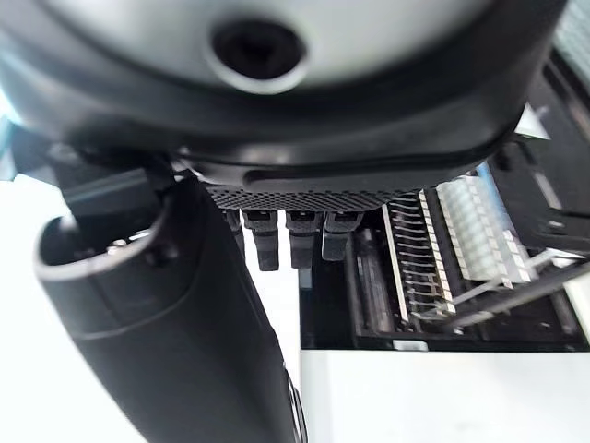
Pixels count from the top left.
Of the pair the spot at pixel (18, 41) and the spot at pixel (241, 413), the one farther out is the spot at pixel (241, 413).
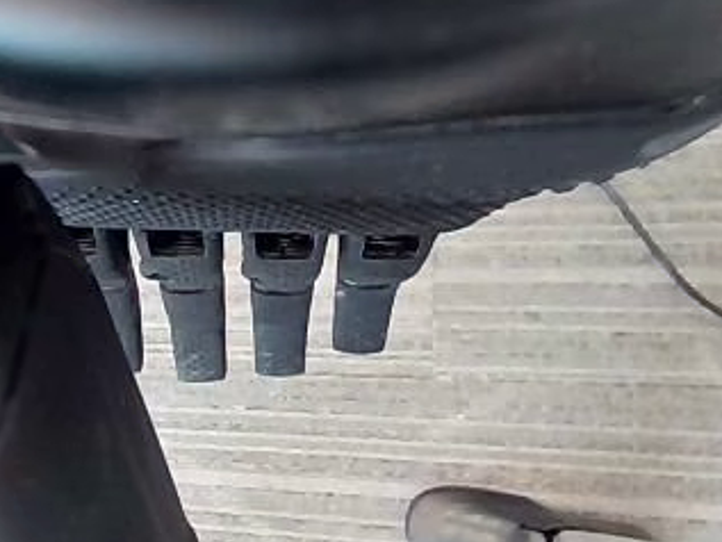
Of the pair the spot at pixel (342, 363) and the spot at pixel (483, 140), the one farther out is the spot at pixel (342, 363).
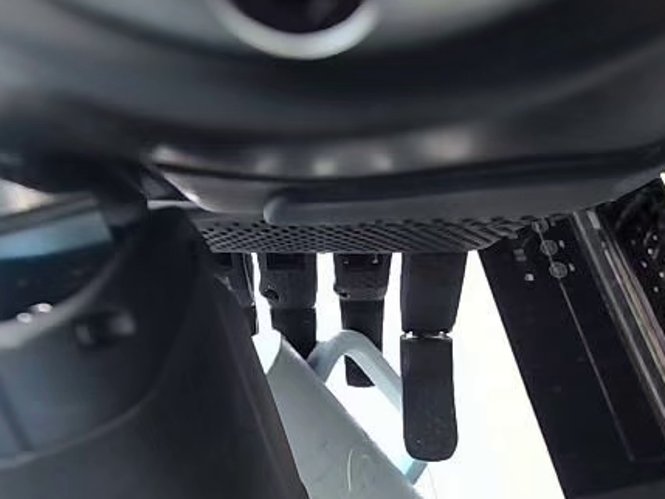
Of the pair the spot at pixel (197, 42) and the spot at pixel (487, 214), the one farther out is the spot at pixel (487, 214).
